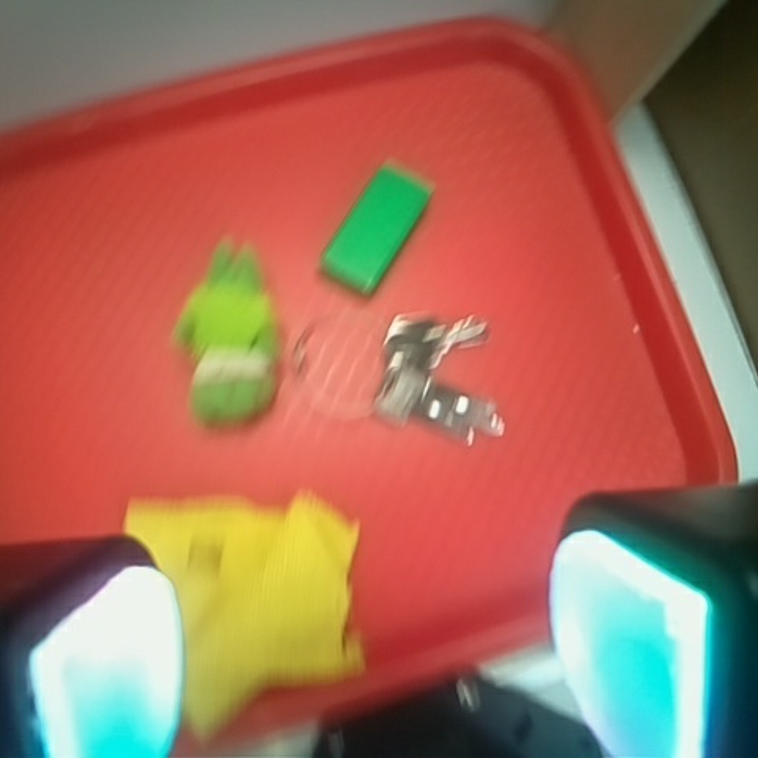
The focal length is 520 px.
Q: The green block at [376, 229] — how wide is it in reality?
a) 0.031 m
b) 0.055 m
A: a
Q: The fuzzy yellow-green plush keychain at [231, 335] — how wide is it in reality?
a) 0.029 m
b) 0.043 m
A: b
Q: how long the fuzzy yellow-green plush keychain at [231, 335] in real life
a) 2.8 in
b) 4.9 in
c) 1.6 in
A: a
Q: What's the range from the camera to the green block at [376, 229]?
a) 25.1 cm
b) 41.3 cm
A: a
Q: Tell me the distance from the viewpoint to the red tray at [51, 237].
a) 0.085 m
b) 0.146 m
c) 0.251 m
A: c
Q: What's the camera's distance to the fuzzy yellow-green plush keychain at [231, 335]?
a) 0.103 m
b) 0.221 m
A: b
